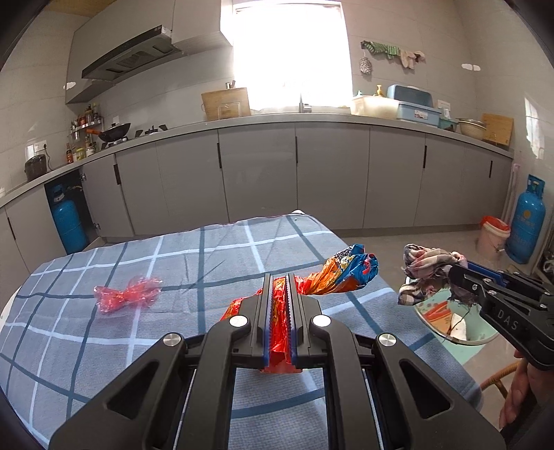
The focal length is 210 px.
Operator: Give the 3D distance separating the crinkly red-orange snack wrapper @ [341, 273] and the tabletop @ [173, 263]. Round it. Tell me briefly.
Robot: distance from the crinkly red-orange snack wrapper @ [341, 273] to the tabletop @ [173, 263] is roughly 0.33 m
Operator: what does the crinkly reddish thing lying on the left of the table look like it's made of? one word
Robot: Plastic
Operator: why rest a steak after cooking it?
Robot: Resting lets the juices settle back into the meat so less runs out when you cut it.
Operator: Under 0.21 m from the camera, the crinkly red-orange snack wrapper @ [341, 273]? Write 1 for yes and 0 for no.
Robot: 1
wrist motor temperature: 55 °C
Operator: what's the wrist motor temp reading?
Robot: 55 °C
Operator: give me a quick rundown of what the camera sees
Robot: A kitchen with grey cabinets along a curved counter and a bright window behind it. In front is a table with a blue checked cover, where black gripper fingers are at a crinkly red-orange wrapper and another reddish piece of plastic lies off to the left. Another black gripper on the right is holding a crumpled cloth over a greenish tub.
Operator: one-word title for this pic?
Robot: Kitchen
